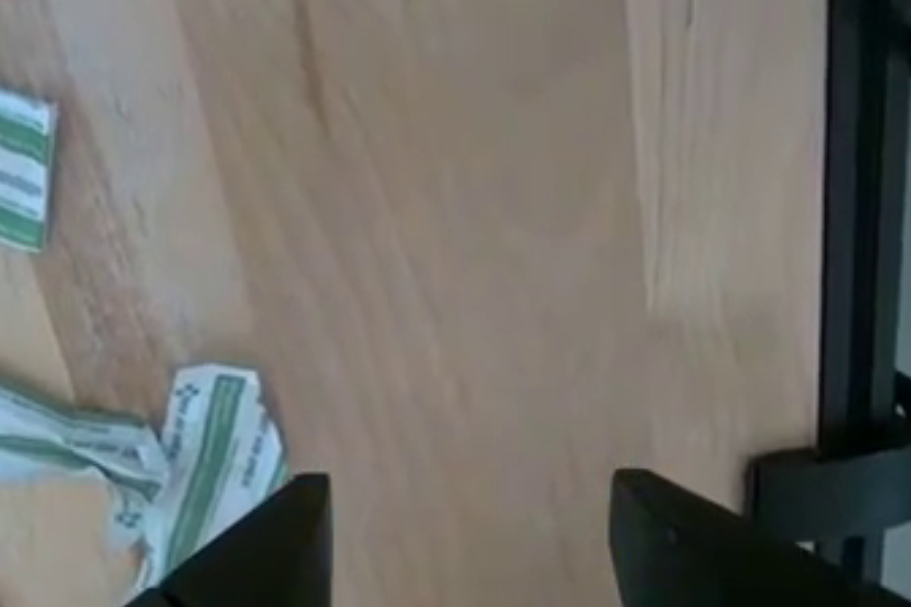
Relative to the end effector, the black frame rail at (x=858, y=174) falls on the right.
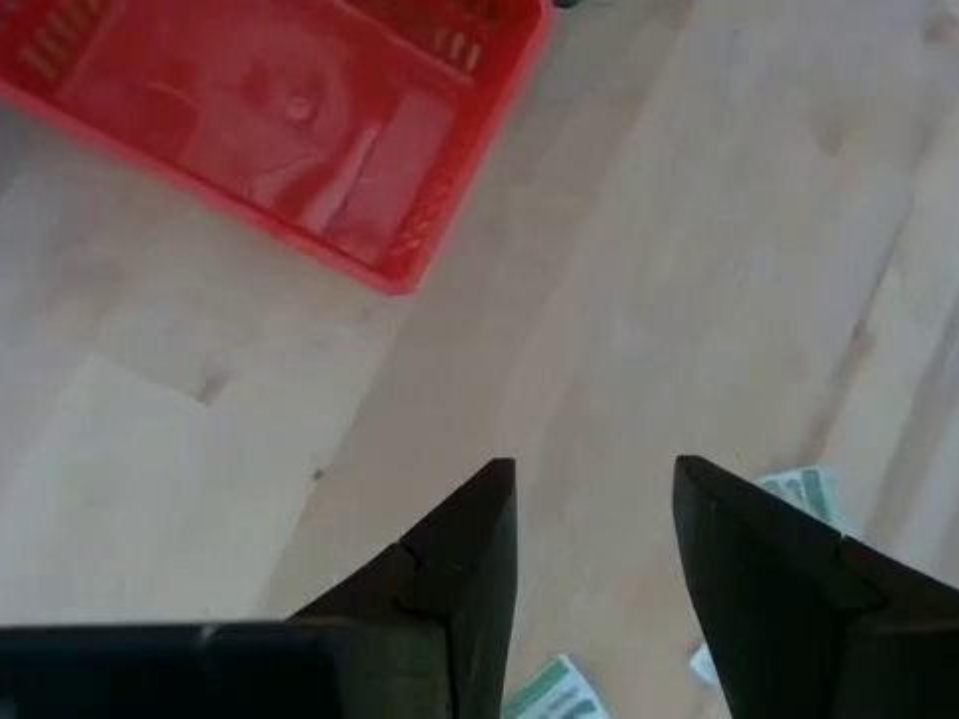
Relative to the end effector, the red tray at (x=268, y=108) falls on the left.
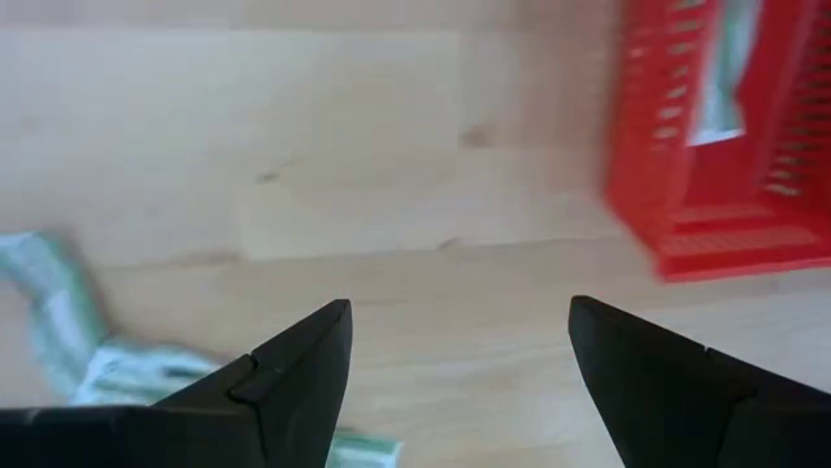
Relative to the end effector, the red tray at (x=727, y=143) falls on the right.
